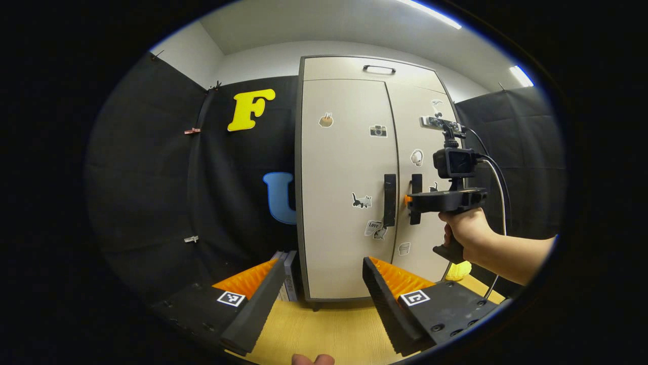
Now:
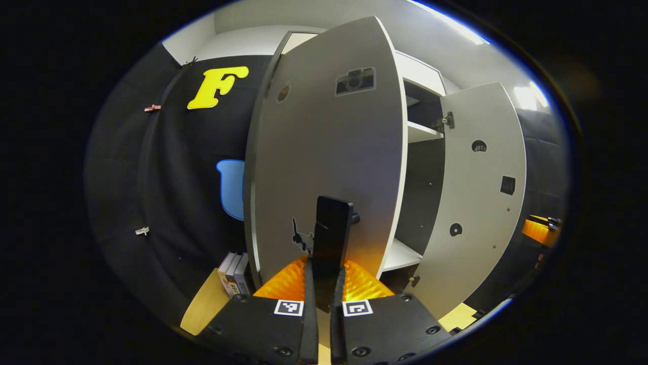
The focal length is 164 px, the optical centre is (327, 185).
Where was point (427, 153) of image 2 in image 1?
hidden
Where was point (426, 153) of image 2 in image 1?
hidden
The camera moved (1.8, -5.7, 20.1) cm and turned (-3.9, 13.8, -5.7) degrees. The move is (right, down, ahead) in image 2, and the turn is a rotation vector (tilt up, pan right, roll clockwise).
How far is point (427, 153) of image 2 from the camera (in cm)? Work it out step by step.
Match in image 1: hidden, so can't triangulate
Depth by eye ≈ 43.3 cm
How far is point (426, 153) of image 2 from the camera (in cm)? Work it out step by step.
Match in image 1: hidden, so can't triangulate
Depth by eye ≈ 43.7 cm
